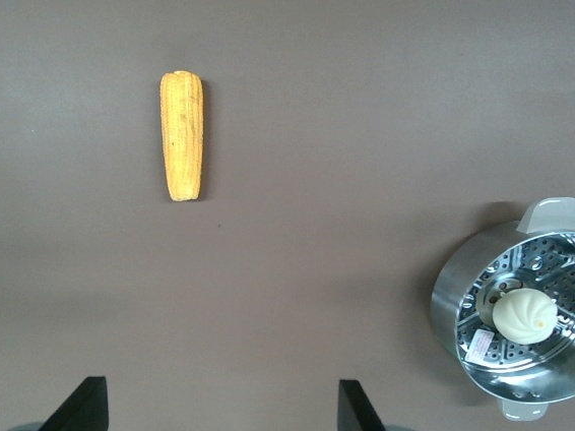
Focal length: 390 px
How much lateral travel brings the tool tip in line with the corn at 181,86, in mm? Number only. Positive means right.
-70

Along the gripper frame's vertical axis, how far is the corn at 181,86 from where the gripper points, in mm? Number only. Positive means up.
211

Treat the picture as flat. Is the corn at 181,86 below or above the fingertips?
above

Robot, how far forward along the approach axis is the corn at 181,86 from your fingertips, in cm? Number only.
32.7

